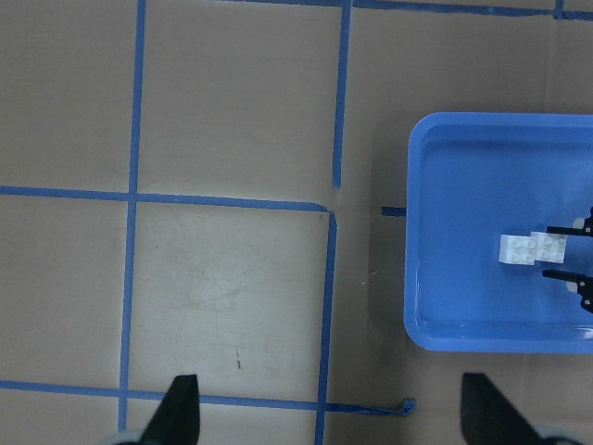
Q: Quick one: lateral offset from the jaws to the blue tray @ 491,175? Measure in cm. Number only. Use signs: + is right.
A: 21.1
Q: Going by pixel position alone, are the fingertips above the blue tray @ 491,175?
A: no
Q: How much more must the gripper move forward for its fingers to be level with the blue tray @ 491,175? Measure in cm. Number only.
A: 35.7
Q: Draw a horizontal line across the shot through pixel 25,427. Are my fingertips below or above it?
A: above
